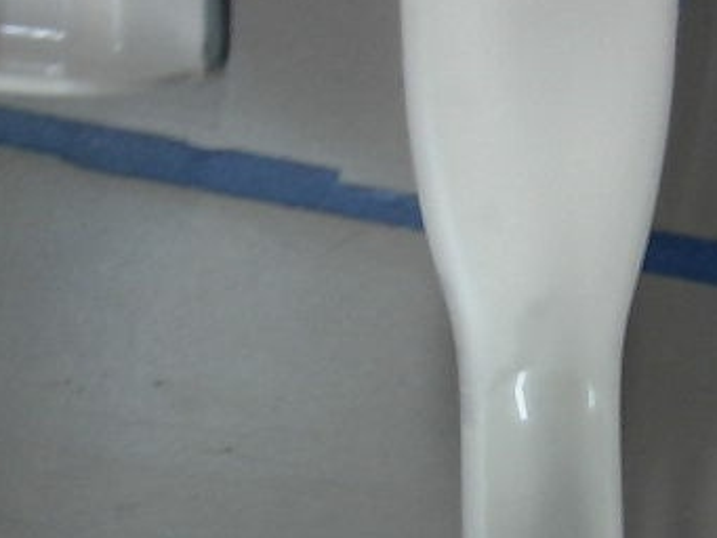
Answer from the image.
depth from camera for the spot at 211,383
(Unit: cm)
The spot at 211,383 sits about 24.1 cm away.
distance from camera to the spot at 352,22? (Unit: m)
It's 0.229 m away.
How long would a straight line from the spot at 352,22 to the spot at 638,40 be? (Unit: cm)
~10.0 cm
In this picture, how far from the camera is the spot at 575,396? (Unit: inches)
Around 5.3 in.
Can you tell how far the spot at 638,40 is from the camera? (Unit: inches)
About 5.5 in from the camera.
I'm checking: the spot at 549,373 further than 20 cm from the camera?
no
